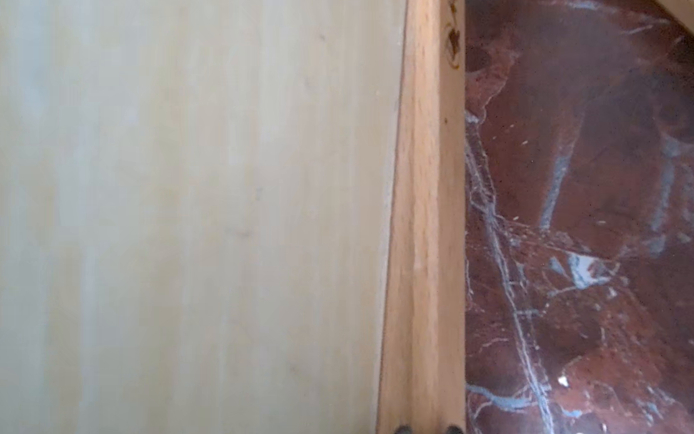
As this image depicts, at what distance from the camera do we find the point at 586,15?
0.401 ft

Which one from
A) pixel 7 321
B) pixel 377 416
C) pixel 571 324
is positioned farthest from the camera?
pixel 571 324

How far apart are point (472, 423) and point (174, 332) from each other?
0.360ft

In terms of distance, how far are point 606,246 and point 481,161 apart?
48mm

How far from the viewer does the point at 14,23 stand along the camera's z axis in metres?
0.055

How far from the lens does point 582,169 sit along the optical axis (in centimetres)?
12.1

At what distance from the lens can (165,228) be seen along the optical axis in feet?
0.212

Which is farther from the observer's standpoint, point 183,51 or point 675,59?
point 675,59

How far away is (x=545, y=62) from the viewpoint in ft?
0.424

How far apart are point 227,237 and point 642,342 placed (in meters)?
0.115

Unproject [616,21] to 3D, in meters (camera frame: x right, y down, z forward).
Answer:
(0.084, -0.057, 0.117)

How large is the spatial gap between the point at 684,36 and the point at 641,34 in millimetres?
12

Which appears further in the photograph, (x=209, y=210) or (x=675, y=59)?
(x=675, y=59)

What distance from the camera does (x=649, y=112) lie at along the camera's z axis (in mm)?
110

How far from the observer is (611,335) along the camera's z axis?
0.375 ft

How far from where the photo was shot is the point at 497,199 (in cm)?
13.7

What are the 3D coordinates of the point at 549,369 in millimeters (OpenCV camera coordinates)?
(64, 45, 125)

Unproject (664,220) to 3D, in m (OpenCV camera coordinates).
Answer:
(0.092, 0.001, 0.107)

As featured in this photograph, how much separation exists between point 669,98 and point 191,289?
13.0cm

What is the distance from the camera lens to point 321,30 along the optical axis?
8.5cm

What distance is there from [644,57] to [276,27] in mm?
108

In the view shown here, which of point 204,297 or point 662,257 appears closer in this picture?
point 204,297

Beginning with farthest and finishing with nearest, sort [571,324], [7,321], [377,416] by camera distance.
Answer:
[571,324] → [377,416] → [7,321]
